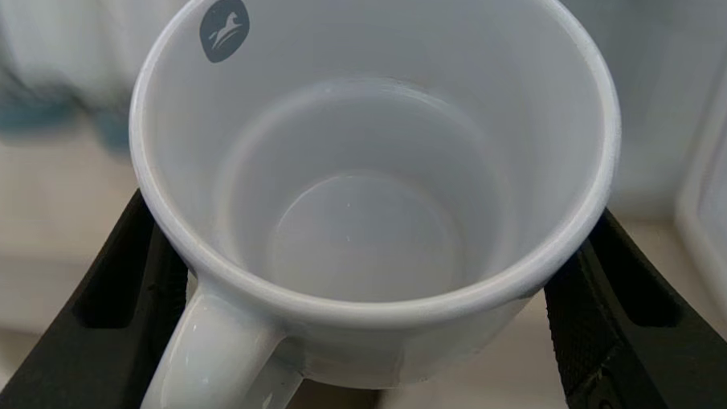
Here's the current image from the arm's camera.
Operator: Is the cup seen at (373, 171) at a shallower depth than the spot at pixel (678, 77)?
Robot: Yep
Operator: Could you tell me how far apart the spot at pixel (3, 251) and the cup seen at (373, 171) really are, in cm? A rough figure will do.
Robot: 42 centimetres
Operator: Please tell me whether the spot at pixel (362, 72) or the spot at pixel (73, 210) is farther from the camera.
Robot: The spot at pixel (73, 210)
Operator: How far would I have to move to get from the spot at pixel (678, 77) to the spot at pixel (644, 220) in a straight line, in cm? A rough figure will do.
Robot: 12 centimetres
Operator: Estimate the distance from the camera to the spot at pixel (644, 220). In cm, please. A rough figure will do.
Robot: 46 centimetres
Operator: which of the spot at pixel (14, 169) and the spot at pixel (3, 251) does the camera see from farther away
Robot: The spot at pixel (14, 169)
Operator: How far from the camera would you say the spot at pixel (27, 209) is, in cm? A rough figure will do.
Robot: 47 centimetres
